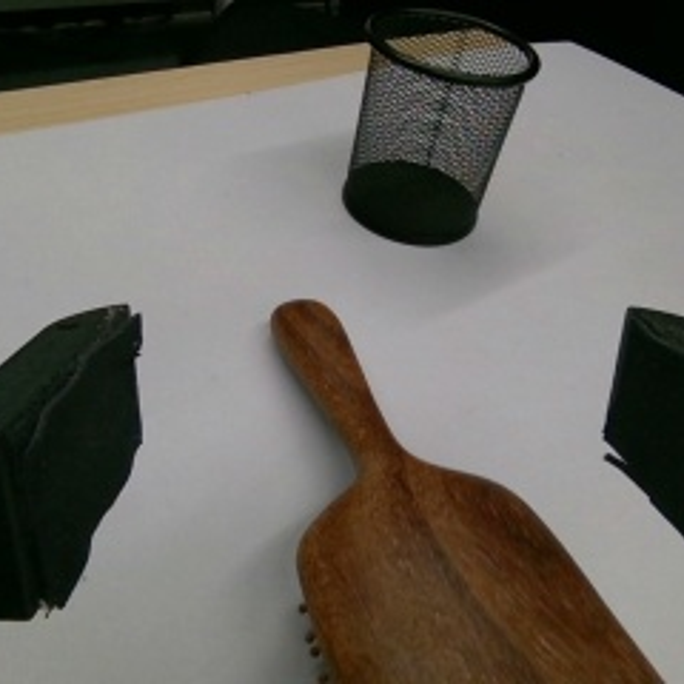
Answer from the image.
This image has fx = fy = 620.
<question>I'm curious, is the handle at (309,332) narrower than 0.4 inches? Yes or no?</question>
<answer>No.</answer>
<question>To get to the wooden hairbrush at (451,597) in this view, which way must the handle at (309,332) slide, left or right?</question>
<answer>Right.</answer>
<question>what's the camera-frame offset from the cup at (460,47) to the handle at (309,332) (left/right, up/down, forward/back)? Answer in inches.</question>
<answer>3.1 inches left, 6.2 inches down, 3.0 inches back.</answer>
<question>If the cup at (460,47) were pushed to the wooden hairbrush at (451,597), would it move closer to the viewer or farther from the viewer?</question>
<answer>Closer.</answer>
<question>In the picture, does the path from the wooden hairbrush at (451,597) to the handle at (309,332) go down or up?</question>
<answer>Up.</answer>
